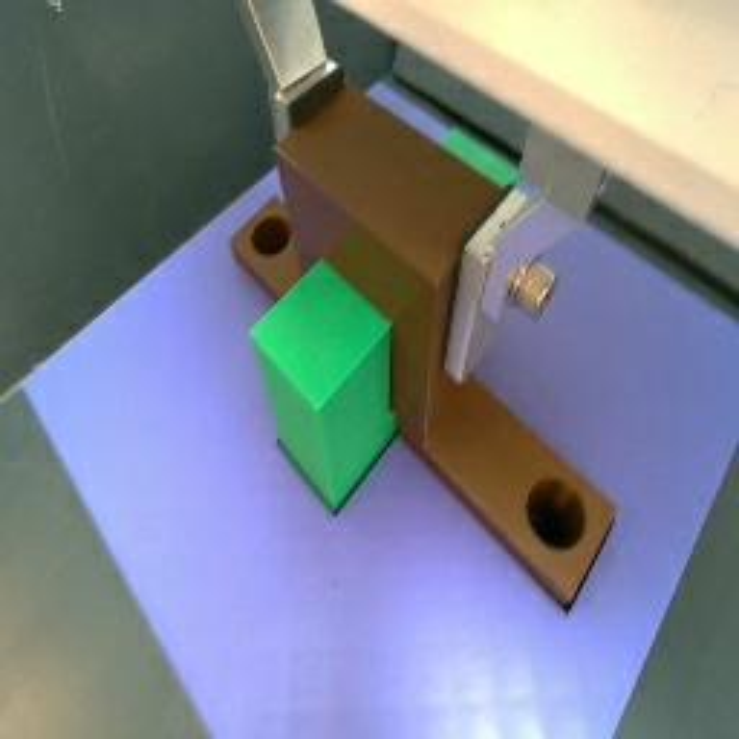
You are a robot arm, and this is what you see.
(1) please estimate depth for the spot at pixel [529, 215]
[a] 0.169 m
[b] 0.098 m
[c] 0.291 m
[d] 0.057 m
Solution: b
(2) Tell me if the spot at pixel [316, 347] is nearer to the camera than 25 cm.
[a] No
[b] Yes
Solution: b
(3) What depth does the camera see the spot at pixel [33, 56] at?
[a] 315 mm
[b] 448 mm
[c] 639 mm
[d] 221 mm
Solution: d
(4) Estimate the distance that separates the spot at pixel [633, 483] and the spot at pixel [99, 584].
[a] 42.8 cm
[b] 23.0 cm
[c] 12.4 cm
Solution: b
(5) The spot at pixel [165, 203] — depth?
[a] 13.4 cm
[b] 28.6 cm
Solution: b
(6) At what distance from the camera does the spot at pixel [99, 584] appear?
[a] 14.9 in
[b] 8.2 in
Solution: b
